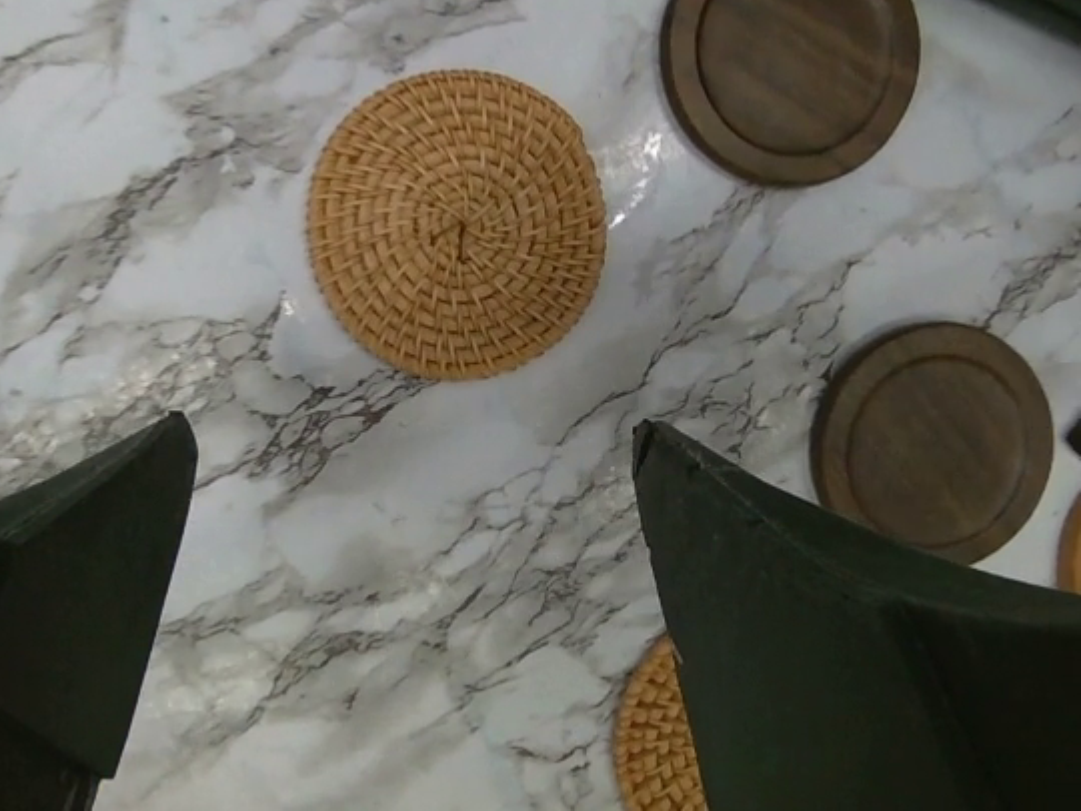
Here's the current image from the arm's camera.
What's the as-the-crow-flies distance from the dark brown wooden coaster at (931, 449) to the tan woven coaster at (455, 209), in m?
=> Approx. 0.188 m
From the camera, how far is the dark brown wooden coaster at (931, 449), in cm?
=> Approx. 27.4 cm
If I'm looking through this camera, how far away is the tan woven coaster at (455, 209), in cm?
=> Approx. 25.2 cm
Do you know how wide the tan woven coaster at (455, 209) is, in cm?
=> Approx. 9.6 cm
